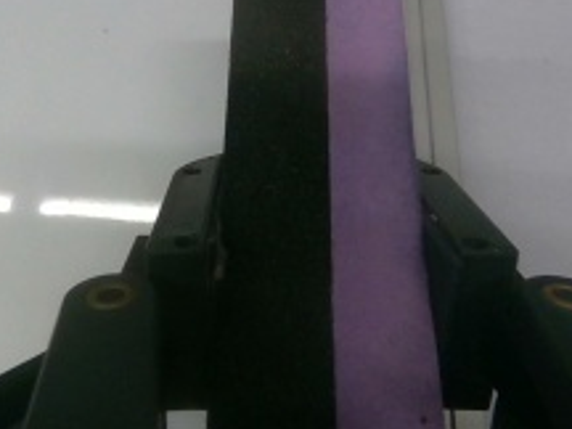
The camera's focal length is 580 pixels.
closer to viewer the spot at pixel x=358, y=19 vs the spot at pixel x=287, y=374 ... spot at pixel x=287, y=374
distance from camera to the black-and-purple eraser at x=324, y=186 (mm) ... 88
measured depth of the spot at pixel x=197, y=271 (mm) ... 73
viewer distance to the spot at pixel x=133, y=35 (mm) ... 183
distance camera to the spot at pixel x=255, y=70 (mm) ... 96
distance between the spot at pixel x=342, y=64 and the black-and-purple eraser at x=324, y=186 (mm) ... 23
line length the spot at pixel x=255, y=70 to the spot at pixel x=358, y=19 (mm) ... 22
